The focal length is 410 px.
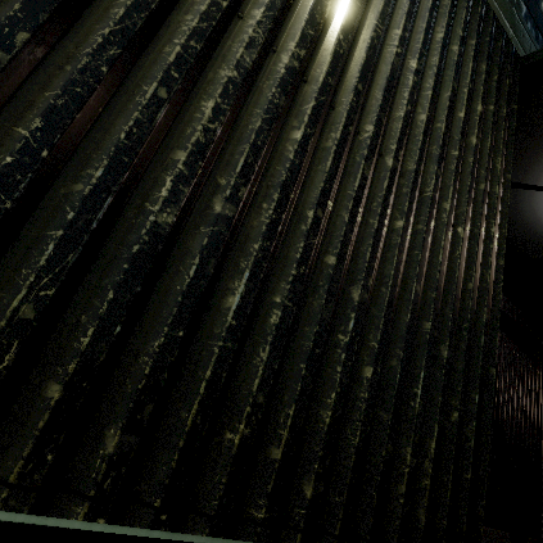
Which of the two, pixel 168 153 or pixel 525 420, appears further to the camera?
pixel 525 420

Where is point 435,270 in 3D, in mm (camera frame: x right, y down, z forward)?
(803, -10, 1948)

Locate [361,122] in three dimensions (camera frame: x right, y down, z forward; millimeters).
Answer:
(391, -651, 1700)

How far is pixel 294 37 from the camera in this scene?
1498 millimetres

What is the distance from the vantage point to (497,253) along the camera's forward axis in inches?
93.7

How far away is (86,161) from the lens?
3.42 ft

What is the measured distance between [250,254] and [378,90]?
108 cm

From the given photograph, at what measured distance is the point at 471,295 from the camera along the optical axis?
2.14 meters

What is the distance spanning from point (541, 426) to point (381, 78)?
7.61 meters

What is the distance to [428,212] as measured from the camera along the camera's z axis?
6.41 ft

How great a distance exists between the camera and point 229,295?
1.26 metres

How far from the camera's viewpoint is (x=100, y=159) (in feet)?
3.48

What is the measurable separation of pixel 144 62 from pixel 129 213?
0.44m

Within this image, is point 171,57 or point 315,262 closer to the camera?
point 171,57

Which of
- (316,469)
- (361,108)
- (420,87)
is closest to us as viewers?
(316,469)

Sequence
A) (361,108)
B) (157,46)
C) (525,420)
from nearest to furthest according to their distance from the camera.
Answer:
(157,46) → (361,108) → (525,420)

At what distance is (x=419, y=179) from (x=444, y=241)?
355mm

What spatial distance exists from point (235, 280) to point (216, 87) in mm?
613

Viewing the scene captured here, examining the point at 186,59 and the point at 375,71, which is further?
the point at 375,71

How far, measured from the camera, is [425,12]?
2.14m

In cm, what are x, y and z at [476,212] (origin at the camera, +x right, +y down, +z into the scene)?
(120, -35, 227)

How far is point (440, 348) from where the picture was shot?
6.27 ft

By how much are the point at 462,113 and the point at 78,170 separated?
2.17 metres
